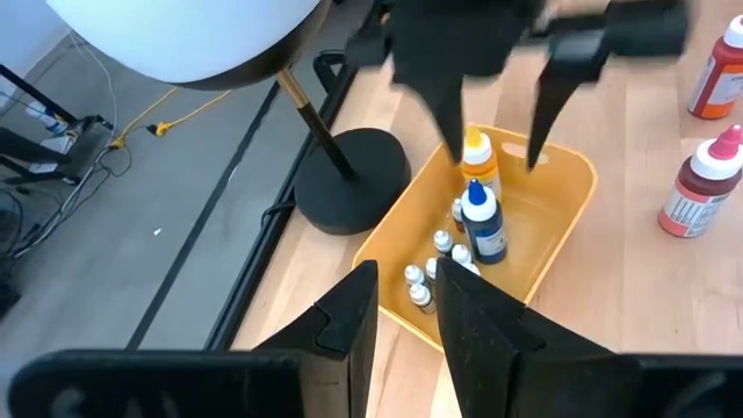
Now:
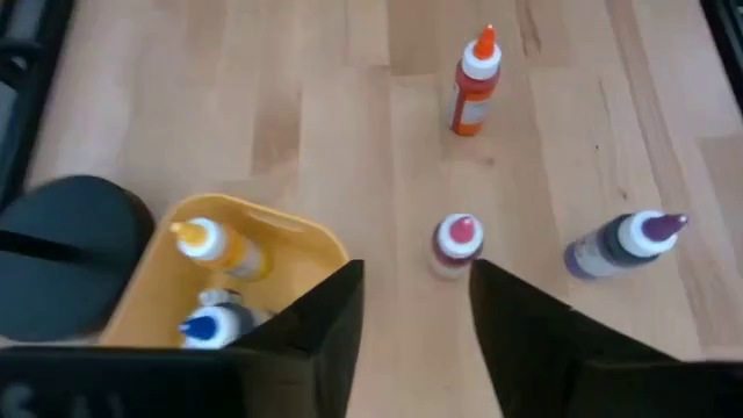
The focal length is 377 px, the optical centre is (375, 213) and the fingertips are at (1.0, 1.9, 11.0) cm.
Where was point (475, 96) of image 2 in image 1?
[734, 68]
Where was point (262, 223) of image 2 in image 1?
[510, 157]
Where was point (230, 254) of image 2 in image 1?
[492, 164]
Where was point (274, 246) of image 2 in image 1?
[508, 188]
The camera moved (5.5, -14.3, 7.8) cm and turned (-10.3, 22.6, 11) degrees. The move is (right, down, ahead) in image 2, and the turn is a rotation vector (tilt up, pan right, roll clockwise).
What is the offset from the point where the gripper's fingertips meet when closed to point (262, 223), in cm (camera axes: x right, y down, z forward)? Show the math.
Same point in image 1: (510, 157)
Lens distortion: small
With the camera's turn undone = (510, 157) rotated by (10.3, -22.6, -11) degrees = (339, 79)
Parallax in y = 79 - 223 = -144 px
Pixels from centre = 79 - 213 = -134 px
Depth = (focal length · move down - pixels from centre · move ahead) / parallax = (377 · (-14.3) - (-134) · 7.8) / (-144) = (-5391.1 - (-1045.2)) / (-144) = -4345.9 / (-144) = 30.2 cm
Right of the camera = (x - centre x) · depth / focal length = (262 - 375) · 30.2 / 377 = -9.1 cm
Down from the camera = (y - centre y) · depth / focal length = (223 - 213) · 30.2 / 377 = 0.8 cm
Offset = (right, down, depth) - fingertips = (-9.1, 0.8, 30.2) - (1.0, 1.9, 11.0) = (-10.1, -1.1, 19.2) cm
Is that point where the fingertips would close? no
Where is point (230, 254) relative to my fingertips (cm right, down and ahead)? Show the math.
Same point in image 1: (492, 164)
Lens distortion: small
With the camera's turn undone = (492, 164) rotated by (10.3, -22.6, -11) degrees = (324, 88)
Parallax in y = 88 - 254 = -166 px
Pixels from centre = 88 - 213 = -125 px
Depth = (focal length · move down - pixels from centre · move ahead) / parallax = (377 · (-14.3) - (-125) · 7.8) / (-166) = (-5391.1 - (-975)) / (-166) = -4416.1 / (-166) = 26.6 cm
Right of the camera = (x - centre x) · depth / focal length = (230 - 375) · 26.6 / 377 = -10.2 cm
Down from the camera = (y - centre y) · depth / focal length = (254 - 213) · 26.6 / 377 = 2.9 cm
Offset = (right, down, depth) - fingertips = (-10.2, 2.9, 26.6) - (1.0, 1.9, 11.0) = (-11.2, 1.0, 15.6) cm
Is that point where the fingertips would close? no
